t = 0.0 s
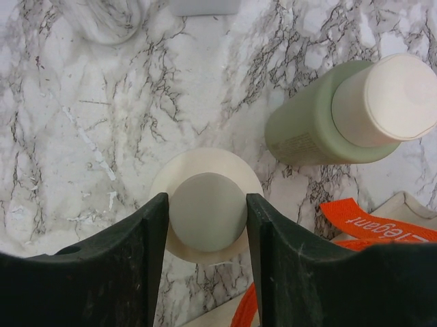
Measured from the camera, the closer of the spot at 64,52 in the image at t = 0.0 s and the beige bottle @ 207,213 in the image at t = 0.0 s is the beige bottle @ 207,213 in the image at t = 0.0 s.
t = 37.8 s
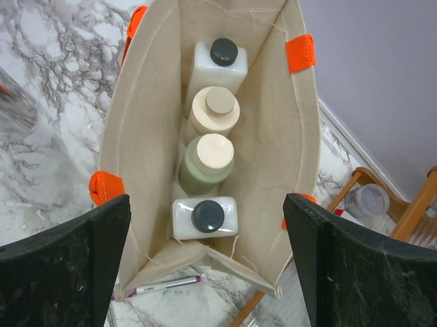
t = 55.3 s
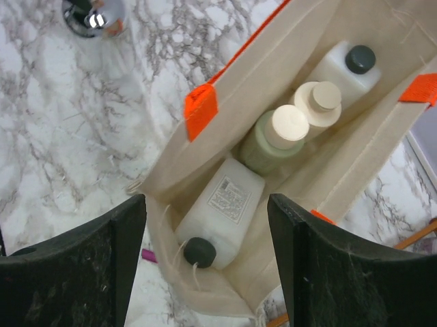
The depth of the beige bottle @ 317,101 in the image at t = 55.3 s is 341 mm.
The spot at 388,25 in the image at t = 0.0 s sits 310 mm from the camera.
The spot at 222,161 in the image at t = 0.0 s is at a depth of 154 mm.
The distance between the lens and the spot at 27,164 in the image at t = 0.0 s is 268 mm.
